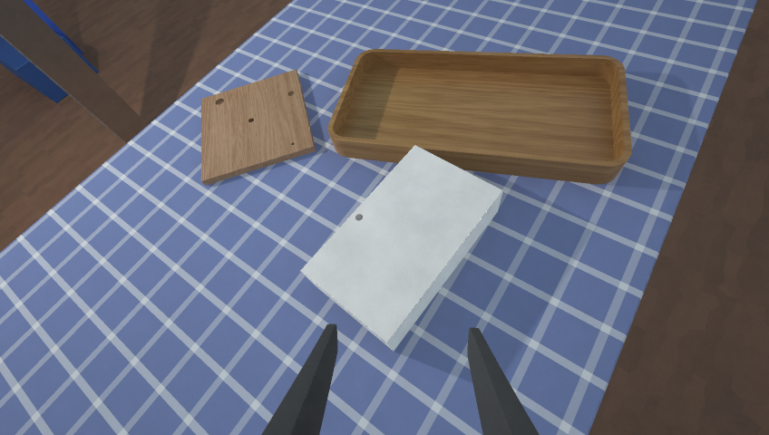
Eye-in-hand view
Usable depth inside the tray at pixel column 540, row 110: 2.8cm
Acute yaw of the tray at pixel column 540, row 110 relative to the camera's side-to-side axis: 14 deg
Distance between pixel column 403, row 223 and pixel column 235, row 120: 33.6cm
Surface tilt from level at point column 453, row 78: 0 deg
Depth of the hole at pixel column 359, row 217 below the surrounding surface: 0.7cm
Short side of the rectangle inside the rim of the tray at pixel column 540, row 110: 16.7cm
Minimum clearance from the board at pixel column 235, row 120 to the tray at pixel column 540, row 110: 2.7cm
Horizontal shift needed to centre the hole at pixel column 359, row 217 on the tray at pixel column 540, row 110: 22.2cm
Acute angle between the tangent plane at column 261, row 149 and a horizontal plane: 0 deg
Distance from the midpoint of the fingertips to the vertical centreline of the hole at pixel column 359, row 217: 16.6cm
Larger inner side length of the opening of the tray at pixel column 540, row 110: 34.5cm
